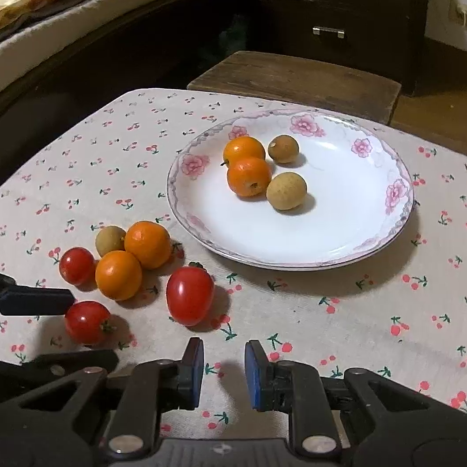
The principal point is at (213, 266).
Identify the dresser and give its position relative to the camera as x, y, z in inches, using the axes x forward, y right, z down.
[25.4, 15.0, -27.6]
